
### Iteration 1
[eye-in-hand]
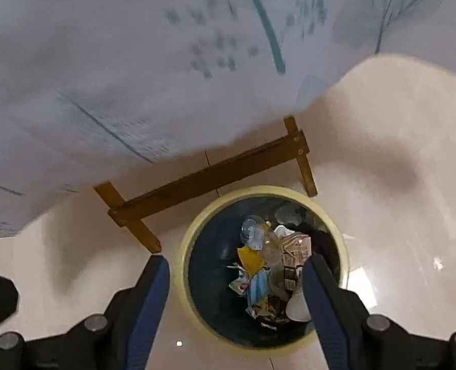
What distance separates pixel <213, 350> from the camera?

About 61.7 cm


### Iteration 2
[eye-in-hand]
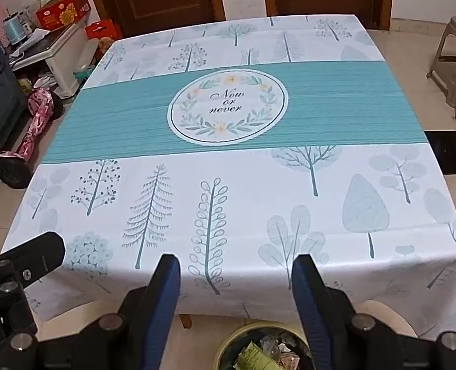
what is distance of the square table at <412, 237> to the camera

About 30.9 cm

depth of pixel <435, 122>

About 128.5 cm

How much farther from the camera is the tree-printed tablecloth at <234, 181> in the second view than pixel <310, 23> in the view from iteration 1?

25.1 cm

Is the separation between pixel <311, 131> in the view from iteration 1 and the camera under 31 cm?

No

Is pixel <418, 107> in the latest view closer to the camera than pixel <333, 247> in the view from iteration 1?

No

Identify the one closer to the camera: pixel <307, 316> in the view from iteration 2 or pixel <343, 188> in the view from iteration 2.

Pixel <307, 316> in the view from iteration 2

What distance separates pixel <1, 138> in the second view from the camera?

About 148.7 cm

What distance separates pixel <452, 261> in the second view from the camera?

About 28.8 cm

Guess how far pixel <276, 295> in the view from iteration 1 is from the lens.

About 53.8 cm

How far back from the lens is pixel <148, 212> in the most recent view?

About 39.8 cm

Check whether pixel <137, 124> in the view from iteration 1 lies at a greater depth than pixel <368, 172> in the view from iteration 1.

No

